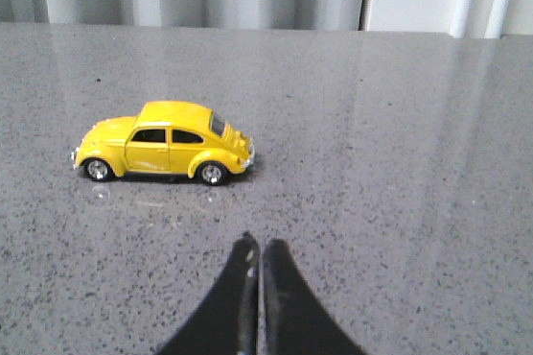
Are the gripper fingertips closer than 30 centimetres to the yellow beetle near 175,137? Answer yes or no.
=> Yes.
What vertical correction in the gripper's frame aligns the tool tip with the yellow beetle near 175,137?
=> 2.3 centimetres down.
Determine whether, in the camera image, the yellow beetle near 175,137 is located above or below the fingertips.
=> Above.
